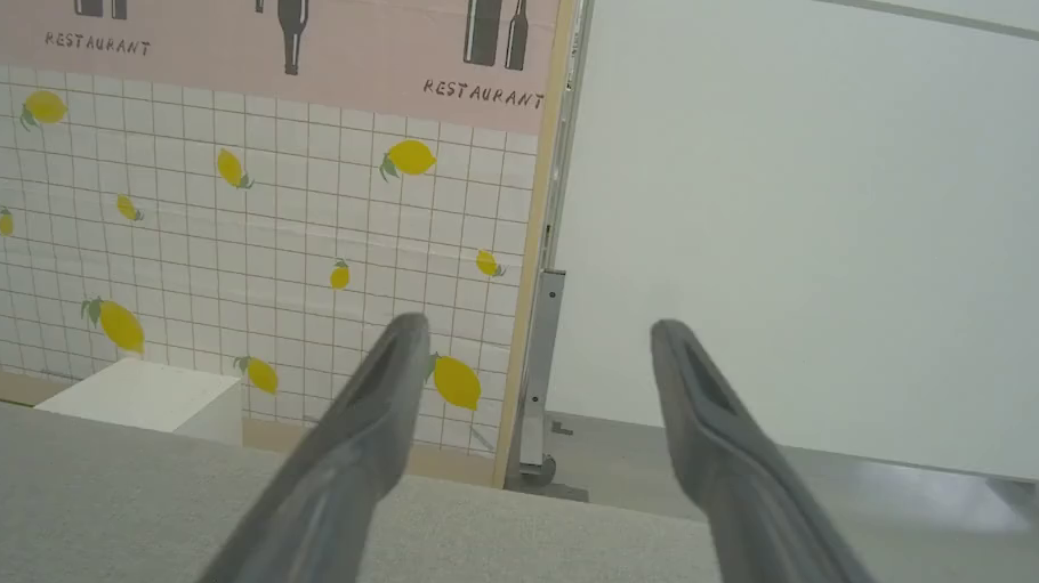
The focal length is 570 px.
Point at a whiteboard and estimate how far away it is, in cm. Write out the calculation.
Position in the image: (902, 195)
Endpoints: (862, 455), (927, 22)
Apparent size = √((927 - 862)² + (455 - 22)²) = 438 px
Physical size ≈ 81.7 cm
Depth = focal length · physical size / apparent size = 570 · 81.7 / 438 = 106.3 cm
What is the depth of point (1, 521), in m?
0.33
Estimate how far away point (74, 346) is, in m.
1.01
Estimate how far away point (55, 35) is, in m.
0.85
